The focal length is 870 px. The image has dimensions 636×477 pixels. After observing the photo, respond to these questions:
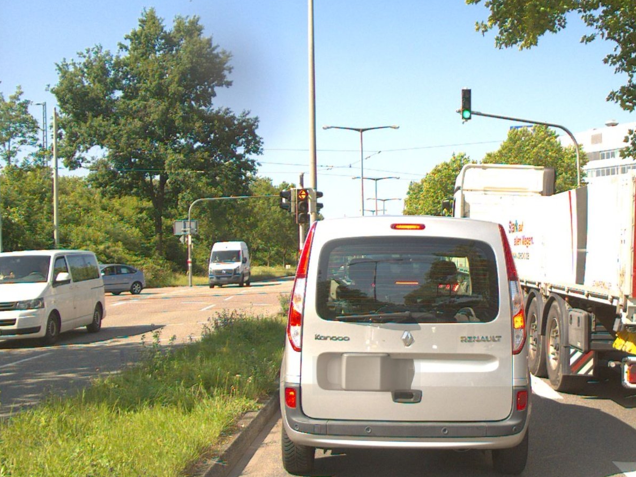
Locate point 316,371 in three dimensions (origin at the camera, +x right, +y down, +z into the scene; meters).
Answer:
(-0.01, 0.83, 5.72)

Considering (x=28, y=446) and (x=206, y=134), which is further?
(x=206, y=134)

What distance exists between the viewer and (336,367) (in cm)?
584

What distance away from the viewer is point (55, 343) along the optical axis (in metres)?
18.2

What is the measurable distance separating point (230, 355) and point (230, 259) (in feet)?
139

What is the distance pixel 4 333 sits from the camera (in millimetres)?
17649

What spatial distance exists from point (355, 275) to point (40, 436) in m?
2.78

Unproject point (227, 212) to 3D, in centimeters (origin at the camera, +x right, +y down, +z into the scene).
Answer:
(-721, -199, 7063)

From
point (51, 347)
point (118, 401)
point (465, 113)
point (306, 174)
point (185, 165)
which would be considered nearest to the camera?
point (118, 401)

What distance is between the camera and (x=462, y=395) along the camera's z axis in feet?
18.2

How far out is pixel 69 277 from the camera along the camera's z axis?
18731mm

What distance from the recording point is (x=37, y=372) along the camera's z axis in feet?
42.9

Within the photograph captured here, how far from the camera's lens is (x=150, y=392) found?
7.88 m

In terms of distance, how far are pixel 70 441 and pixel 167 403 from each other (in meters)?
1.52

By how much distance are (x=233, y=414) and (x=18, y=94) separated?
54.6 metres

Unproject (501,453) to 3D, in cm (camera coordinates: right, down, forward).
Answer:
(126, 141, 586)

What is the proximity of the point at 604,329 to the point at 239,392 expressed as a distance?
3.70 m

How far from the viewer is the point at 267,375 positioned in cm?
878

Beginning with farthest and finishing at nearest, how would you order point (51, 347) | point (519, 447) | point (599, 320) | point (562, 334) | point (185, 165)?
point (185, 165) → point (51, 347) → point (562, 334) → point (599, 320) → point (519, 447)

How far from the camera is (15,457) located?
559 centimetres

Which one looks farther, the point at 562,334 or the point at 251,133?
the point at 251,133

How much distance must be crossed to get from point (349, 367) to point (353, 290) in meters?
0.79

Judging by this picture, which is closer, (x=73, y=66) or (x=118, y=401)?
(x=118, y=401)
